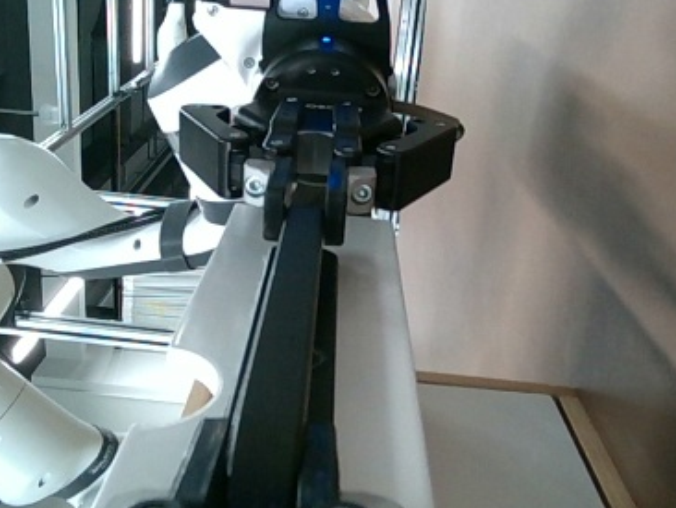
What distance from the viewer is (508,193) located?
0.586m

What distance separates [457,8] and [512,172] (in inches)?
16.48

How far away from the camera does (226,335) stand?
0.745 ft

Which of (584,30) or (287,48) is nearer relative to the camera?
(287,48)

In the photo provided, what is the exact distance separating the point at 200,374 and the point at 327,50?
0.550 feet

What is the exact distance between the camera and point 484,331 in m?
0.629

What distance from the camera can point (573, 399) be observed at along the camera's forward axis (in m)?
0.393

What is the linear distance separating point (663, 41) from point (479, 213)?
366mm

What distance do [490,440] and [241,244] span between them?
0.157m

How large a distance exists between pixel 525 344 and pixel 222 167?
11.80 inches

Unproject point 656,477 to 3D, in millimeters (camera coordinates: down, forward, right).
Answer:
(93, 309, 133)

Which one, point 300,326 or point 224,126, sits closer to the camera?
point 300,326

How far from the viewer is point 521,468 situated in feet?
1.089

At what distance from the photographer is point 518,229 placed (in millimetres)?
552

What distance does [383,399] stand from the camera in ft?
0.665

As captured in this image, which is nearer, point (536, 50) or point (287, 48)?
point (287, 48)

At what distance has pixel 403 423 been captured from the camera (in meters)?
0.194

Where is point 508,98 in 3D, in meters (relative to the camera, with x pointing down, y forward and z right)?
(-0.133, 0.609, 0.146)

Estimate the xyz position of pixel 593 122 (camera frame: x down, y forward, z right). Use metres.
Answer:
(-0.075, 0.408, 0.146)

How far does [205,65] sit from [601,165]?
231 mm

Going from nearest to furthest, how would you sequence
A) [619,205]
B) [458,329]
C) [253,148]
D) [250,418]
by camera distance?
[250,418] < [253,148] < [619,205] < [458,329]

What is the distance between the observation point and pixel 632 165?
1.161 ft

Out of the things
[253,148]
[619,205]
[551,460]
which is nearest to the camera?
[253,148]
